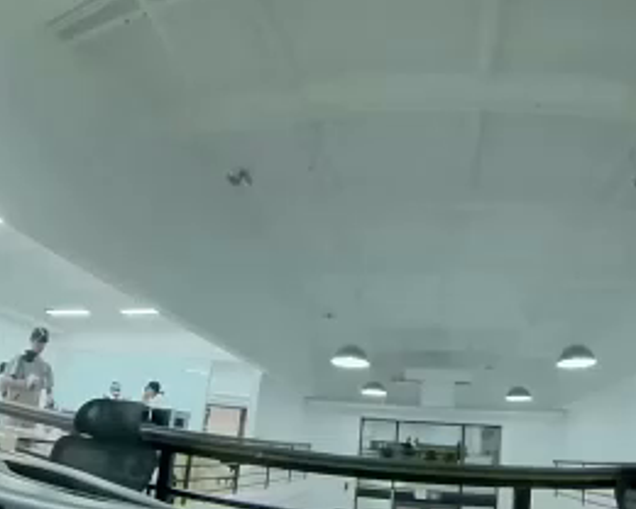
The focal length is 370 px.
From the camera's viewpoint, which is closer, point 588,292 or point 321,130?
point 321,130

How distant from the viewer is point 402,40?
247.4cm

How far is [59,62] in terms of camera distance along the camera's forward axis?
2431 millimetres

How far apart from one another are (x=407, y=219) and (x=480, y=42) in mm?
1970

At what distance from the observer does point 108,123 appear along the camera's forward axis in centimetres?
290.0

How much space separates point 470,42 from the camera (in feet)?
7.804

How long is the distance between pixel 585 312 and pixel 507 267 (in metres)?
1.759

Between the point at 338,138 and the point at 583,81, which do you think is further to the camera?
the point at 338,138

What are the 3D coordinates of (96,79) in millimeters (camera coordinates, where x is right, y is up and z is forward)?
(-1678, 1398, 2631)

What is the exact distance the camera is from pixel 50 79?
2.497 m

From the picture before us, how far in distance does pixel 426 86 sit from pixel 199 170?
2.179 metres

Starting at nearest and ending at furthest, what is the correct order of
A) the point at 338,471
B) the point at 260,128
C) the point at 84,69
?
the point at 338,471 < the point at 84,69 < the point at 260,128

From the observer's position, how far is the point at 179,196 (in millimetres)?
3626

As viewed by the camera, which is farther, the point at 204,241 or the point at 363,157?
the point at 204,241

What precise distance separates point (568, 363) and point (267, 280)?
4.016 m

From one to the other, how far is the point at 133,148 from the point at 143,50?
0.889 meters

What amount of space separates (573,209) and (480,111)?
161.8 centimetres

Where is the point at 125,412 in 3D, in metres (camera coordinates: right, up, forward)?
(-0.748, -0.568, 1.244)

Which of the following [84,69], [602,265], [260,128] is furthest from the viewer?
[602,265]

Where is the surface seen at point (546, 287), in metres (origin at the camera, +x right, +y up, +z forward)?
(3.116, -0.339, 4.531)

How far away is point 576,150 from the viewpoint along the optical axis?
9.413 feet

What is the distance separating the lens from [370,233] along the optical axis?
4240 millimetres

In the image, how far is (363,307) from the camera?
541.3cm
